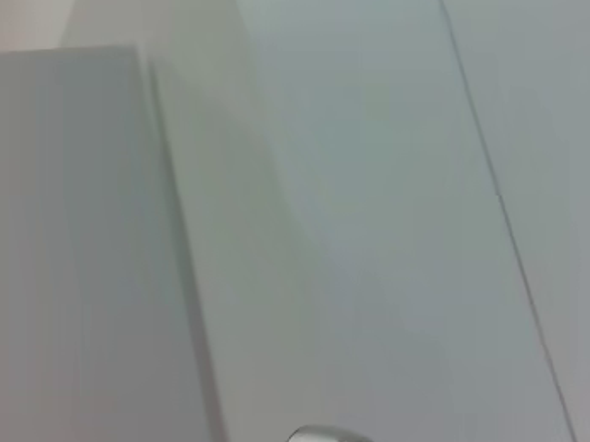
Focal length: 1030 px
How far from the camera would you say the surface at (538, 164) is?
Roughly 0.74 meters
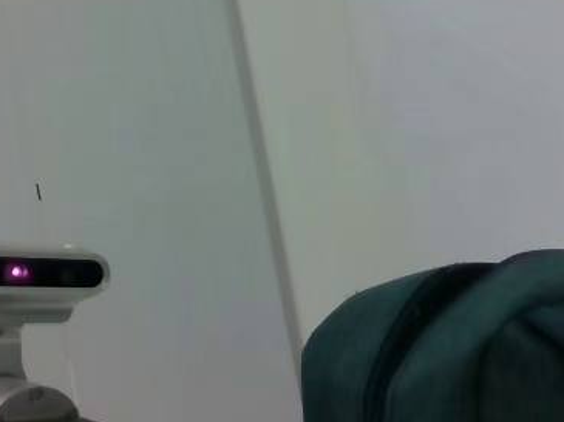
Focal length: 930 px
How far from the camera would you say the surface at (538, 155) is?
Roughly 0.84 meters
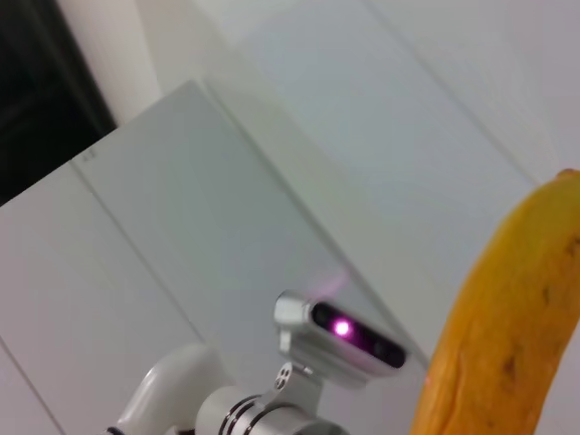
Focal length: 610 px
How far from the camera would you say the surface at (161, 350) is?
Roughly 1.31 meters
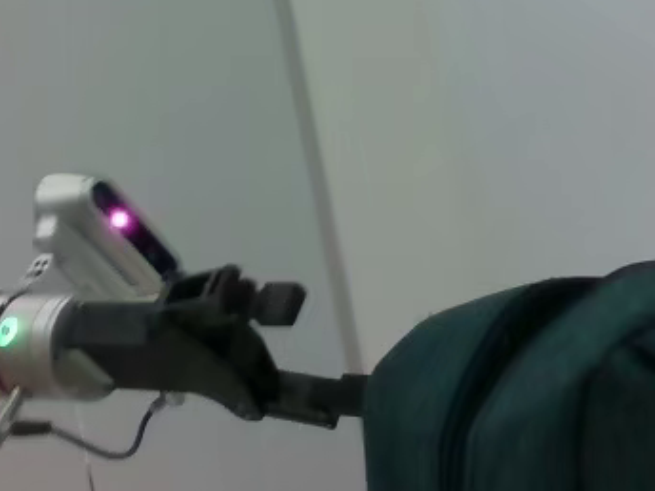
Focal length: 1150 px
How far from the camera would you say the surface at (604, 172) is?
Roughly 0.89 meters
